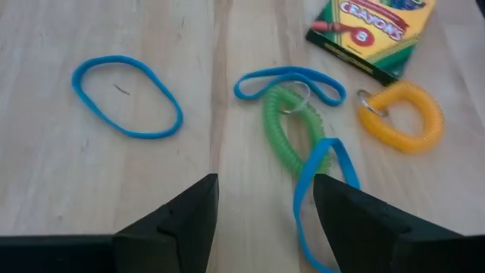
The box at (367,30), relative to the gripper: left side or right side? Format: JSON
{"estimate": "right"}

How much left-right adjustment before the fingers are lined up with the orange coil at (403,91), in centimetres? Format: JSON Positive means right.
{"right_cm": 9.9}

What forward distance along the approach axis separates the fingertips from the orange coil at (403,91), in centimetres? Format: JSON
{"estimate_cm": 7.2}

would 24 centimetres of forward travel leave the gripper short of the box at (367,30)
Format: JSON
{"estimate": false}

